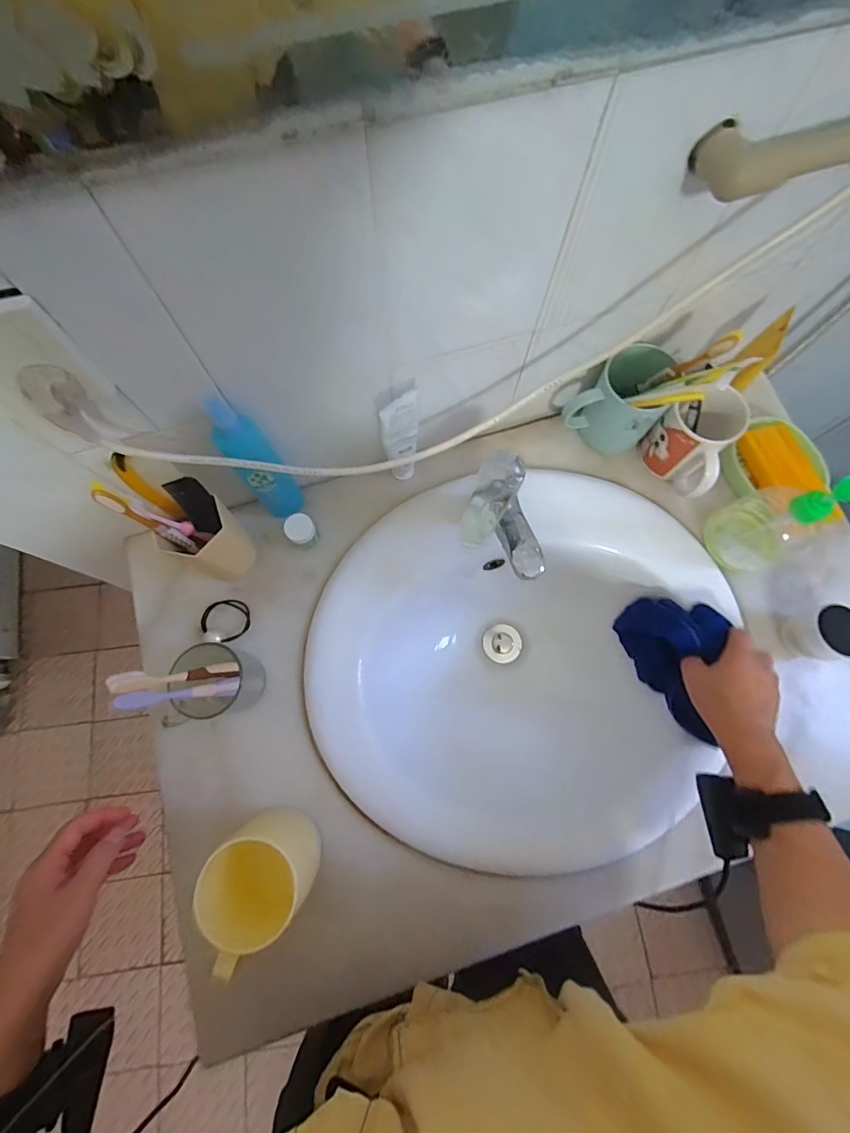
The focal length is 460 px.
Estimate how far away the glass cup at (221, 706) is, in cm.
48.2
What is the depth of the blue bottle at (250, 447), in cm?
48.8
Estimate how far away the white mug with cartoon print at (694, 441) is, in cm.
55.4
